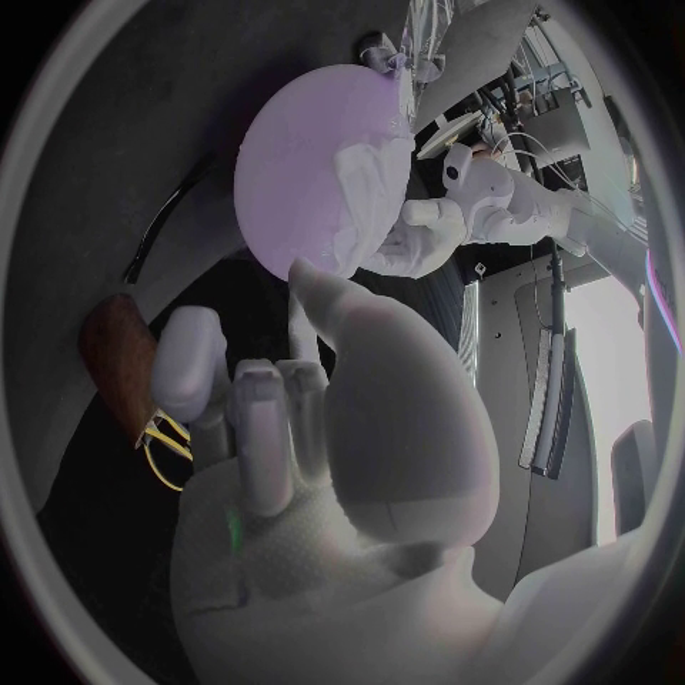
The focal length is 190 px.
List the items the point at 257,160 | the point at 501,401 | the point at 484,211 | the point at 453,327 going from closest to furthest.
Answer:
the point at 257,160
the point at 484,211
the point at 501,401
the point at 453,327

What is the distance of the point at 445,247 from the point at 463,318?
2436mm

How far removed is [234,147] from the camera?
5.24 inches

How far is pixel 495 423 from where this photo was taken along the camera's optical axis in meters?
1.207

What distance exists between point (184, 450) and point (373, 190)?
29.5 cm

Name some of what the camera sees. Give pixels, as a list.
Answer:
- balloon (286, 171)

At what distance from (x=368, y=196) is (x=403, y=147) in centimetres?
4.2

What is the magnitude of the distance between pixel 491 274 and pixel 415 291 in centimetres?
168.9

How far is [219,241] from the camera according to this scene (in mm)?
259

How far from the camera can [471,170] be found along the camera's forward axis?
0.181 metres

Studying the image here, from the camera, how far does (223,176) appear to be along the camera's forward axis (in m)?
0.155

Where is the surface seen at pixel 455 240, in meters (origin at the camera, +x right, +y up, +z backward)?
(0.165, 0.113, -0.225)

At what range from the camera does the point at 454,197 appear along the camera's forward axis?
20.8 centimetres

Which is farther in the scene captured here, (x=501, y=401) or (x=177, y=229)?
(x=501, y=401)

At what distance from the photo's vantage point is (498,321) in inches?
66.97

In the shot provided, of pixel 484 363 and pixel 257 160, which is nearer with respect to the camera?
pixel 257 160

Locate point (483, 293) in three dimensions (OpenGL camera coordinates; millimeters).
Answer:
(1952, 524, -2126)

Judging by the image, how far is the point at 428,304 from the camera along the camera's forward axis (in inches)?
63.30
